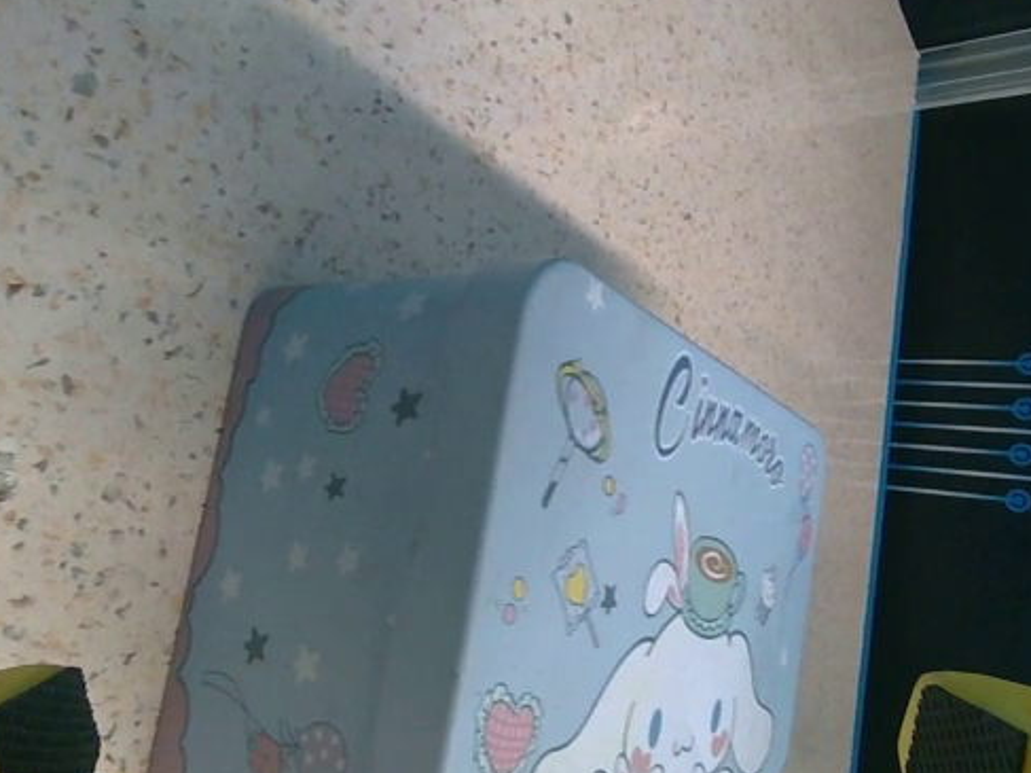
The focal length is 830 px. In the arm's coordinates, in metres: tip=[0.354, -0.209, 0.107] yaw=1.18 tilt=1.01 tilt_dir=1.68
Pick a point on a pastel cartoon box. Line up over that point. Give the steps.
Pastel cartoon box: at (487, 666)
Where the gripper would land: (70, 581)
Offset right in the image ≈ 0.027 m
Offset up in the image ≈ -0.006 m
Image right, in the arm's axes = (cos(yaw), sin(yaw)) = (cos(1.18), sin(1.18)) = (0.381, 0.925)
Image up, in the arm's axes = (-sin(yaw), cos(yaw)) = (-0.925, 0.381)
Move = offset right × image right + offset up × image up = 0.027 × (0.381, 0.925) + (-0.006) × (-0.925, 0.381) = (0.016, 0.023) m
New position = tip + move = (0.354, -0.209) + (0.016, 0.023) = (0.370, -0.186) m
Distance to move = √(0.016² + 0.023²) = 0.028 m
Lined up before the move (within 0.02 m)? 0.028 ≥ 0.02, so no
